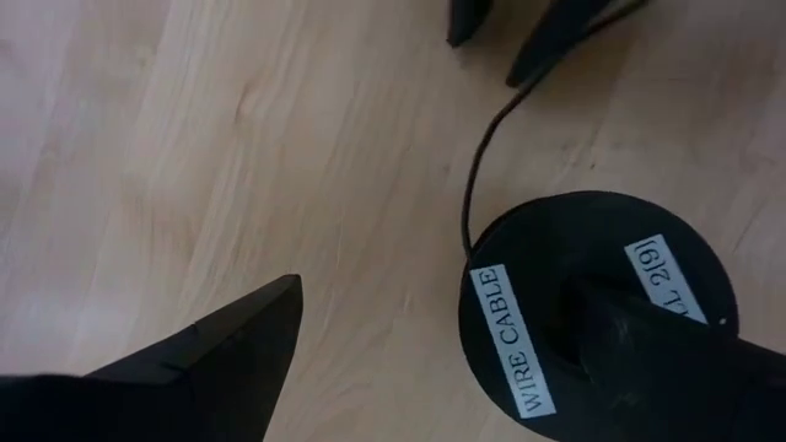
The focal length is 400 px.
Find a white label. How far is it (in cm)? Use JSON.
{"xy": [517, 354], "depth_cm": 10.1}
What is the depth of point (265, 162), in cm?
15.3
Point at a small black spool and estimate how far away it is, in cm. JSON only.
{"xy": [558, 240], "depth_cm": 10.2}
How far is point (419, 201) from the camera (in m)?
0.143
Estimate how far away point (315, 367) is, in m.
0.152
